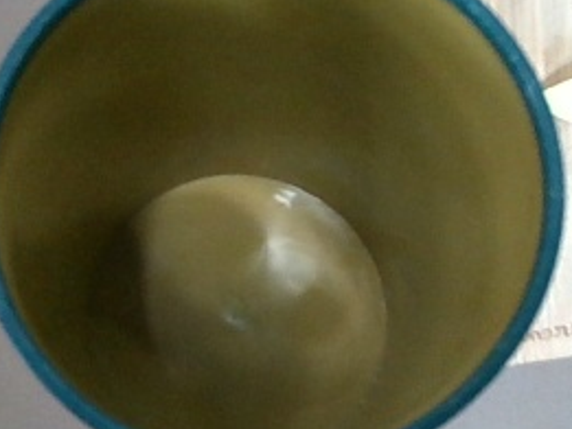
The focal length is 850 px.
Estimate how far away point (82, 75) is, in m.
0.147
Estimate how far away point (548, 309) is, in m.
0.557
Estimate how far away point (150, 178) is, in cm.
20.1
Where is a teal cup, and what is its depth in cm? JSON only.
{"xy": [268, 165], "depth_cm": 20.4}
